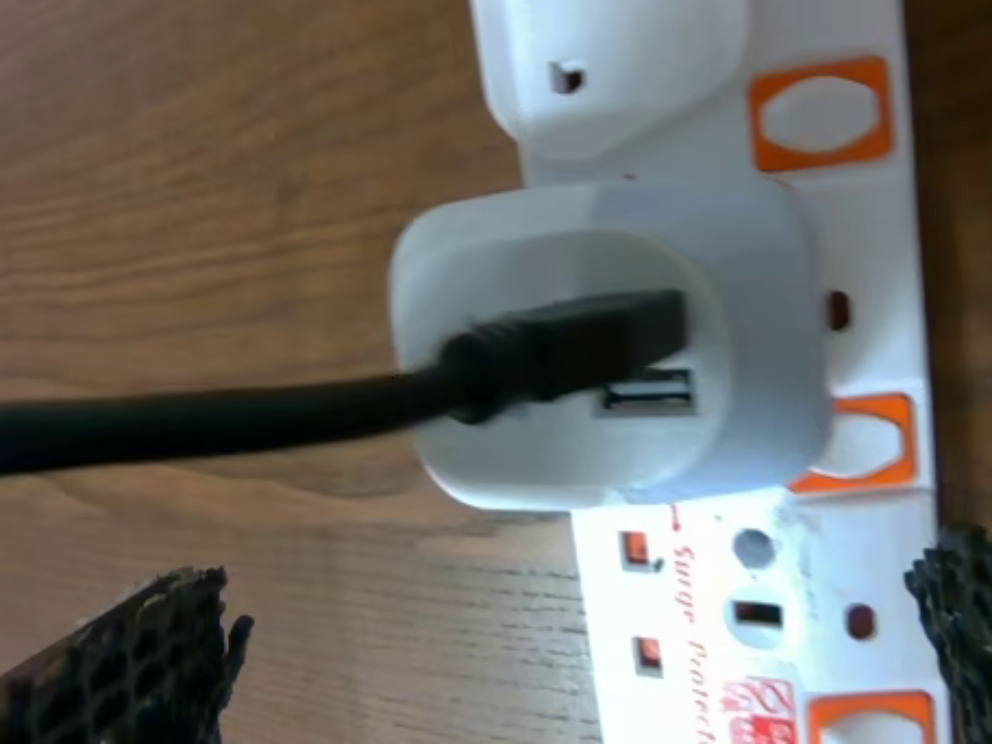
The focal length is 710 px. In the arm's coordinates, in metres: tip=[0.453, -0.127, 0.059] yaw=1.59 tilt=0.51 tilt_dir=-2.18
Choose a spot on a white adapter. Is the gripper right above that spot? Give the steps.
White adapter: pixel (705, 429)
Going straight down, the gripper lands at: (645, 499)
Error right in the image ≈ 0.018 m
Error up in the image ≈ 0.024 m
Image right, in the arm's axes = (cos(yaw), sin(yaw)) = (cos(1.59), sin(1.59)) = (-0.019, 1.000)
Image up, in the arm's axes = (-sin(yaw), cos(yaw)) = (-1.000, -0.019)
Move = error right * image right + error up * image up = 0.018 * (-0.019, 1.000) + 0.024 * (-1.000, -0.019) = (-0.024, 0.018) m
Goal = tip + move = (0.453, -0.127) + (-0.024, 0.018) = (0.429, -0.109) m
Length of the move = sqrt((-0.024)^2 + 0.018^2) = 0.030 m
Lined up (within 0.02 m)? 0.030 >= 0.02, so no
